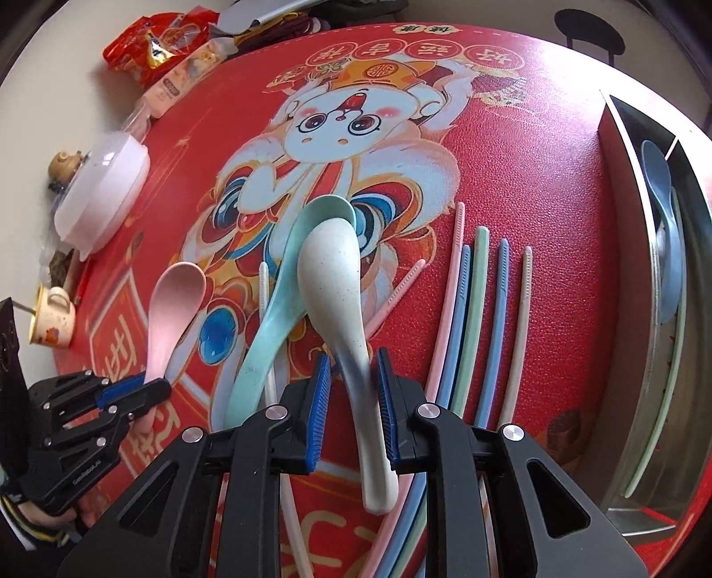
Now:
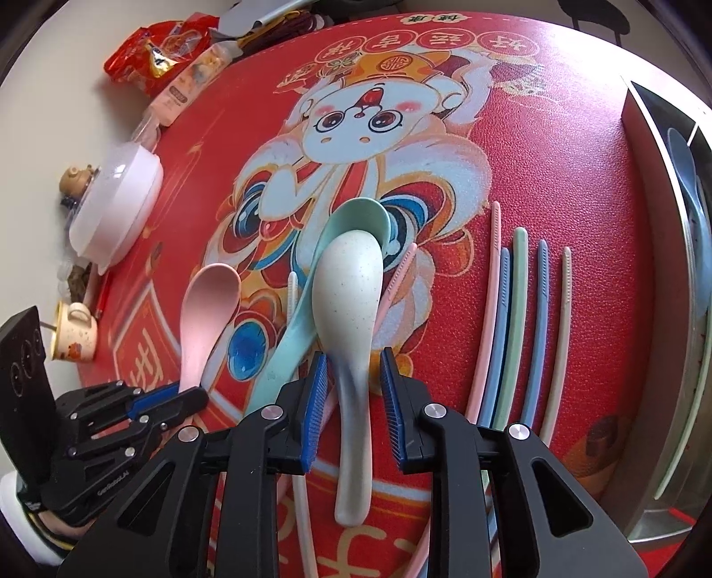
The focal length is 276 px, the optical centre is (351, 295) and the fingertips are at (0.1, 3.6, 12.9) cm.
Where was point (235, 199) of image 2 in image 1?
[216, 192]
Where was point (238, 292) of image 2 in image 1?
[205, 285]
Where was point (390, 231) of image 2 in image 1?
[356, 227]
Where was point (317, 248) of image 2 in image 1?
[289, 240]
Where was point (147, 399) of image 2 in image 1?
[115, 389]
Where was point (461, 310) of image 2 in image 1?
[421, 302]
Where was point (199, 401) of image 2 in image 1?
[164, 392]
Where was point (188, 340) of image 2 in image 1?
[154, 334]
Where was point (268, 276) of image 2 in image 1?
[241, 265]
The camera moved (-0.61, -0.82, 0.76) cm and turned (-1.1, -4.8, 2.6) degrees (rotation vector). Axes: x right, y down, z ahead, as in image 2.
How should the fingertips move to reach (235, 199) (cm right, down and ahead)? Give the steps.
In image 1: (216, 192)
Lens distortion: too large to triangulate
Depth ≈ 21.8 cm
Right of the camera ≈ -10.2 cm
Down from the camera ≈ -8.5 cm
Offset = (right, down, depth) - fingertips = (-10.2, -8.5, 21.8) - (0.1, 3.6, 12.9) = (-10.3, -12.1, 8.9) cm
Between the fingers? no
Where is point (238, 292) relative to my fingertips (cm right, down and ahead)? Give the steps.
In image 1: (205, 285)
Lens distortion: too large to triangulate
Depth ≈ 17.2 cm
Right of the camera ≈ -7.5 cm
Down from the camera ≈ -0.2 cm
Offset = (right, down, depth) - fingertips = (-7.5, -0.2, 17.2) - (0.1, 3.6, 12.9) = (-7.6, -3.8, 4.3) cm
Between the fingers? no
